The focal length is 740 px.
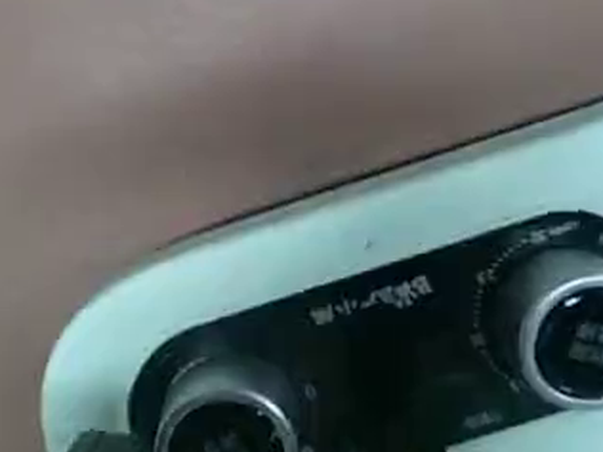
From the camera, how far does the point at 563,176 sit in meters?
0.171

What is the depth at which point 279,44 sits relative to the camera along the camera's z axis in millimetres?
220

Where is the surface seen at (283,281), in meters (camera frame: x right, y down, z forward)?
(-0.004, 0.013, 0.176)

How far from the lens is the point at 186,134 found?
22.5 centimetres

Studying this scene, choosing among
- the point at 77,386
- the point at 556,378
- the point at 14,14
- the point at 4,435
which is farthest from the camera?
the point at 4,435

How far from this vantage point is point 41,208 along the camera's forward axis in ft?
0.754

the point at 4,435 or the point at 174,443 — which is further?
the point at 4,435

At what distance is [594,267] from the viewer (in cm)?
15.9

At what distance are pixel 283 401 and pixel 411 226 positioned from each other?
0.050 m

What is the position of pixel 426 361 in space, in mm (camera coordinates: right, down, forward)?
(31, 33, 180)

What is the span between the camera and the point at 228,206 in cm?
23.0

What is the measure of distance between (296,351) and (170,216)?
0.073 m

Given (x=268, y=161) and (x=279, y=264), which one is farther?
(x=268, y=161)

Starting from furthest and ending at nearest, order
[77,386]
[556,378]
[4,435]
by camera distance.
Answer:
[4,435] → [77,386] → [556,378]

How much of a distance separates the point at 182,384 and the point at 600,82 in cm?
15.2

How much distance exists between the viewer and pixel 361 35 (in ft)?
0.721

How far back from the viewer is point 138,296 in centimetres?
17.8

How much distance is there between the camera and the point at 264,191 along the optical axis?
22.9 cm

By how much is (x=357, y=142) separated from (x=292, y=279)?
0.216 ft

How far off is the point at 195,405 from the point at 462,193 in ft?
0.255

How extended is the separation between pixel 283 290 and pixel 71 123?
9.3 centimetres

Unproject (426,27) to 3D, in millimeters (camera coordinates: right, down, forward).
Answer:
(37, -59, 219)

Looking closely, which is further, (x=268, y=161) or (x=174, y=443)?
(x=268, y=161)
